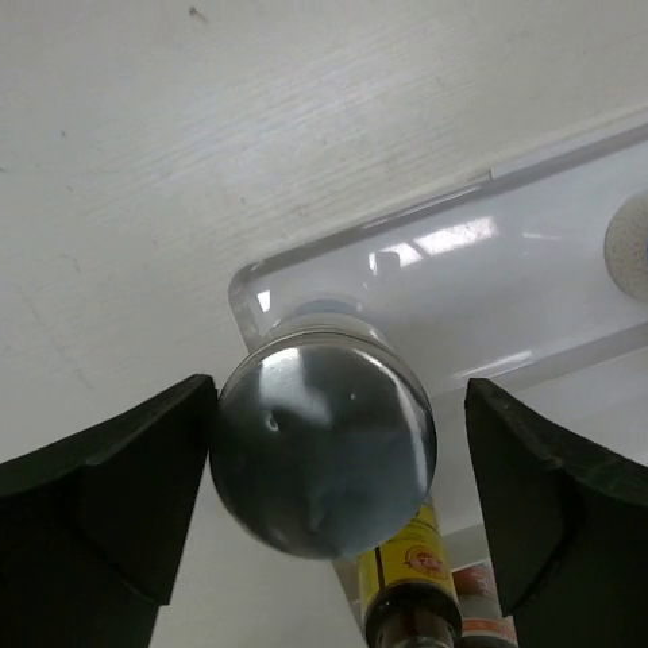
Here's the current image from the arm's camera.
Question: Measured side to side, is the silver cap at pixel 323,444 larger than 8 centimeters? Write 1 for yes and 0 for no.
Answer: 0

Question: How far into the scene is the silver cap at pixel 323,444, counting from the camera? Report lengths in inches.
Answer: About 4.9 inches

